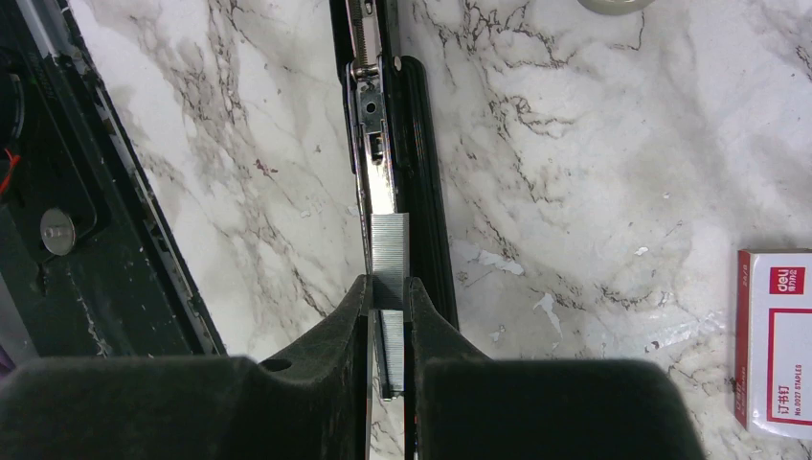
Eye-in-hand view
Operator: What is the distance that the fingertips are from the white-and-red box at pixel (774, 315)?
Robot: Around 138mm to the white-and-red box at pixel (774, 315).
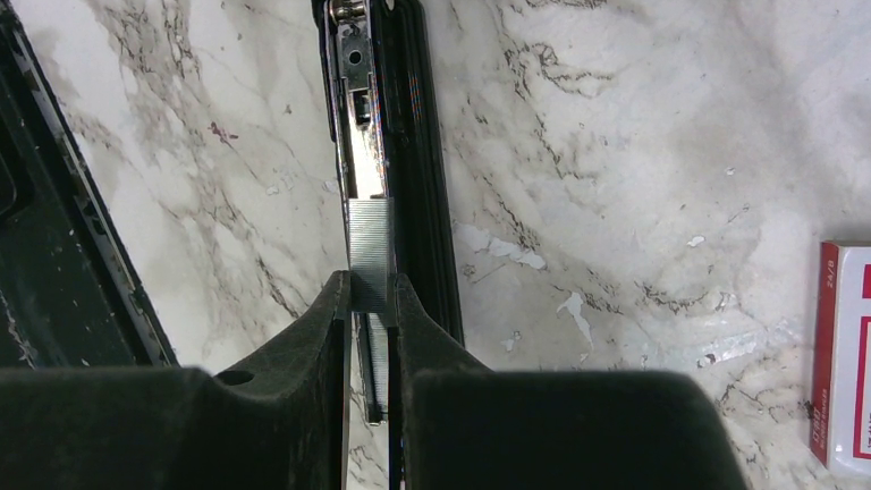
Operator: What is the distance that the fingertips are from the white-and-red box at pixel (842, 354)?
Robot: Around 137mm to the white-and-red box at pixel (842, 354).
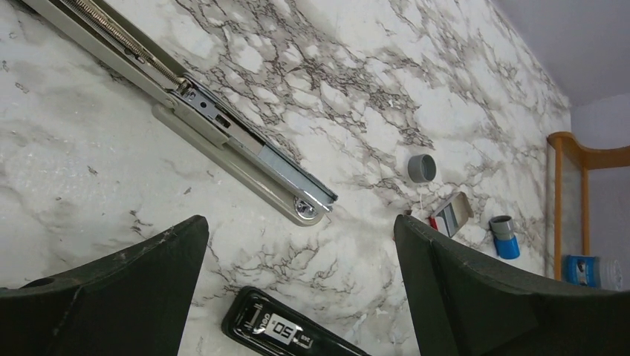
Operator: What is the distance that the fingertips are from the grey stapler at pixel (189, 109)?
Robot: Around 107mm to the grey stapler at pixel (189, 109).
